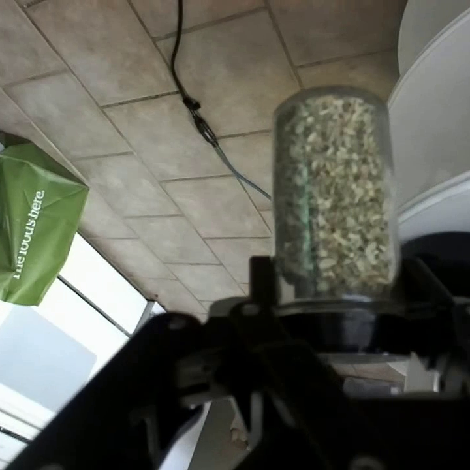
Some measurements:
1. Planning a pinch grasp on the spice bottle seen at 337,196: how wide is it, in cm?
3.8
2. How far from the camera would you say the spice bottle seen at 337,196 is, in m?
0.140
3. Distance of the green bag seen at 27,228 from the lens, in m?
1.595
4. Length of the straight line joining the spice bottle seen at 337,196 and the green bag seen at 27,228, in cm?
163.9
